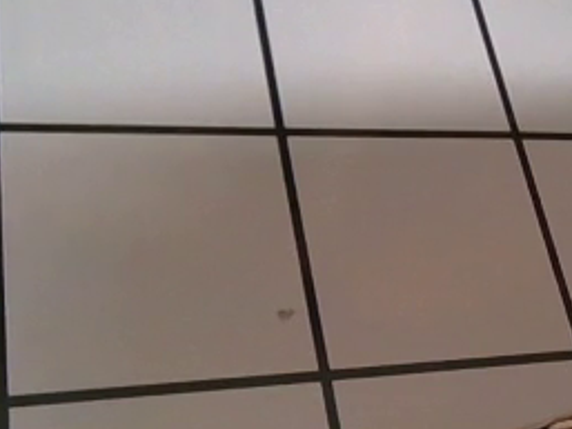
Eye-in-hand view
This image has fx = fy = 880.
What's the camera depth reading for the spot at pixel (265, 192), in cm? Number only. -> 32.8
From where the camera stands, is the spot at pixel (328, 378) or the spot at pixel (553, 178) closer? -> spot at pixel (328, 378)
Find the distance between the spot at pixel (452, 261) and the camera. Report lengths in cm. Number only. -> 32.6
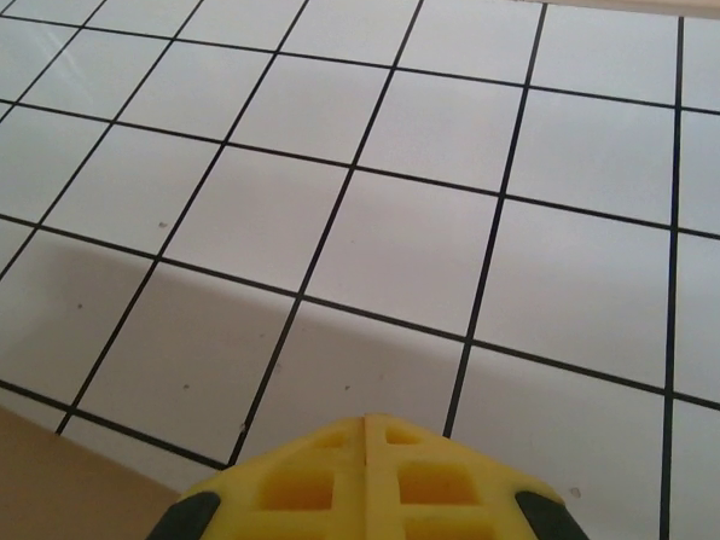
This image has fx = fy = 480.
What's the camera depth reading for the spot at pixel (250, 361), in cm? Number only. -> 26.6
From where the camera stands, is the spot at pixel (468, 121) or the spot at pixel (39, 111) closer? -> spot at pixel (468, 121)
Find the distance between the spot at pixel (204, 149) and the camera. Report lengths in cm. Number only. -> 34.5
